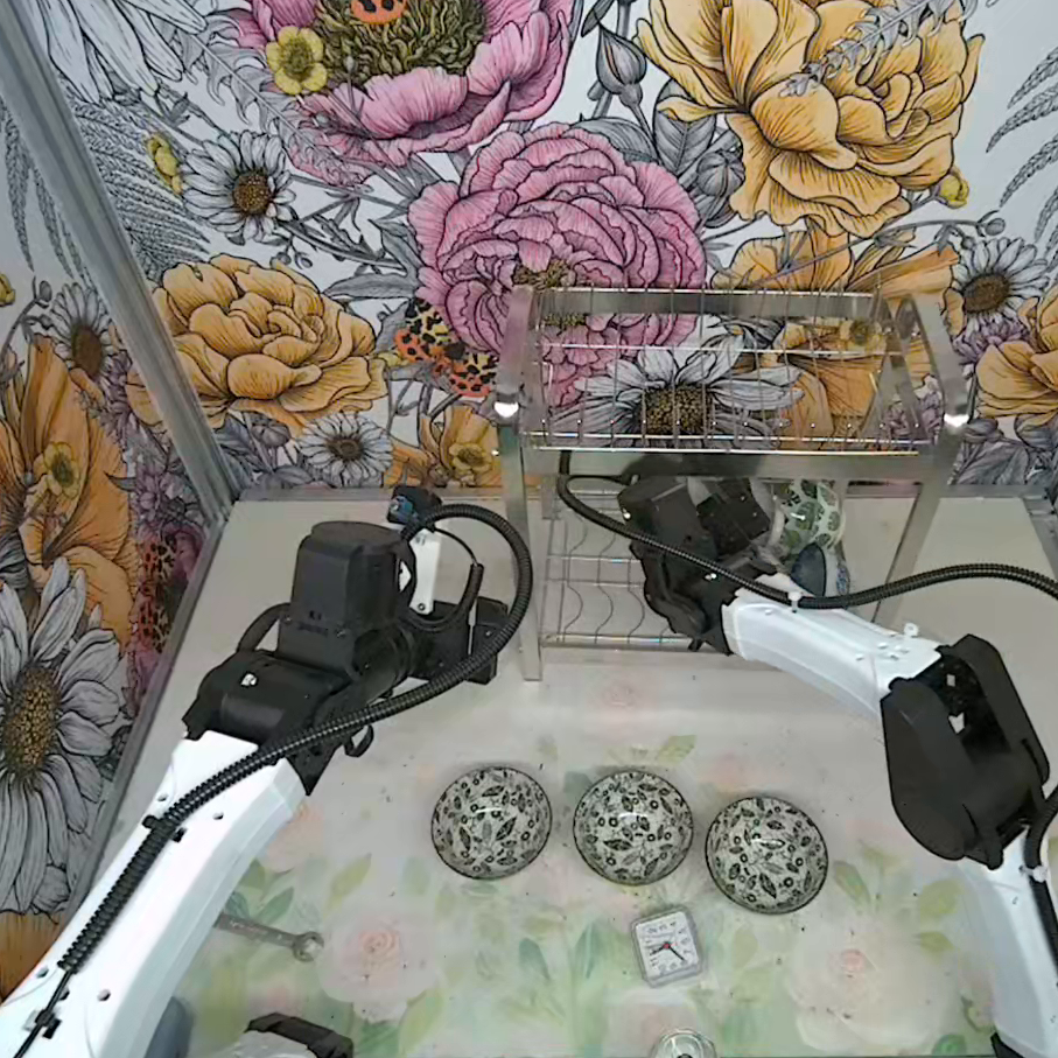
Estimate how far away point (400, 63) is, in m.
0.846
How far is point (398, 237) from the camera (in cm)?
97.5
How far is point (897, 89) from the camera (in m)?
0.871
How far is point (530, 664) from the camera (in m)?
1.020
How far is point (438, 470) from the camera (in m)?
1.241
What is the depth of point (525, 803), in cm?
90.9
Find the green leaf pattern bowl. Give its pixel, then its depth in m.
(804, 509), 1.141 m
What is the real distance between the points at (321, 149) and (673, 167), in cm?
36.1
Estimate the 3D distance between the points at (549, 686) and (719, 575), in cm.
35.3
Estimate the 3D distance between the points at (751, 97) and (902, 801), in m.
0.686
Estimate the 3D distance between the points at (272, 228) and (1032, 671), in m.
1.005
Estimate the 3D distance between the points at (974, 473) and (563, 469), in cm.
74.2
